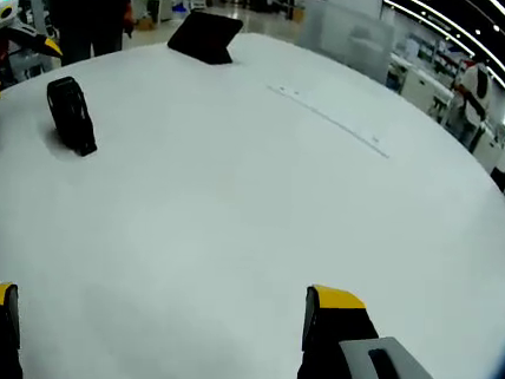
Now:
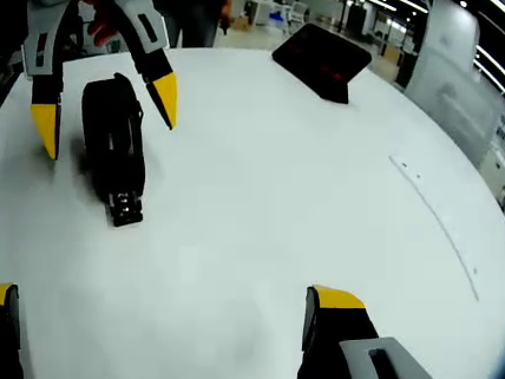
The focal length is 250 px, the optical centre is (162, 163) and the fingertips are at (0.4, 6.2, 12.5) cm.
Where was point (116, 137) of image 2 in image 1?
[74, 105]
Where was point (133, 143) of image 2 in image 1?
[84, 111]
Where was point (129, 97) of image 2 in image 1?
[75, 86]
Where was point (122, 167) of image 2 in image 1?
[81, 125]
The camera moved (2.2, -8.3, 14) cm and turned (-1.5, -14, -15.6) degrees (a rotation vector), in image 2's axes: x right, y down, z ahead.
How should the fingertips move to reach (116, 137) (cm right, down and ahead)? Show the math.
Same point in image 1: (74, 105)
Lens distortion: too large to triangulate
Depth ≈ 19.0 cm
Right of the camera = (x - centre x) × depth / focal length = (116 - 162) × 19.0 / 250 = -3.5 cm
Down from the camera = (y - centre y) × depth / focal length = (137 - 163) × 19.0 / 250 = -2.0 cm
Offset = (right, down, depth) - fingertips = (-3.5, -2.0, 19.0) - (0.4, 6.2, 12.5) = (-3.9, -8.2, 6.5) cm
Would the fingertips close on that exact spot? no
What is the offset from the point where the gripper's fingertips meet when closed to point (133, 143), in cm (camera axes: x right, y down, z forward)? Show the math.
Same point in image 1: (84, 111)
Lens distortion: too large to triangulate
Depth ≈ 19.1 cm
Right of the camera = (x - centre x) × depth / focal length = (133 - 162) × 19.1 / 250 = -2.2 cm
Down from the camera = (y - centre y) × depth / focal length = (143 - 163) × 19.1 / 250 = -1.5 cm
Offset = (right, down, depth) - fingertips = (-2.2, -1.5, 19.1) - (0.4, 6.2, 12.5) = (-2.6, -7.7, 6.6) cm
Would the fingertips close on that exact spot? no
